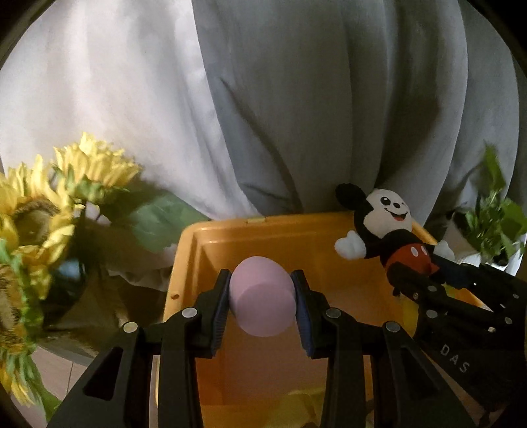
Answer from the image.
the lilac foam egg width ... 1.3 in
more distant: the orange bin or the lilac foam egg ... the orange bin
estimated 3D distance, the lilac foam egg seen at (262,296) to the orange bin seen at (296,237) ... 5.4 in
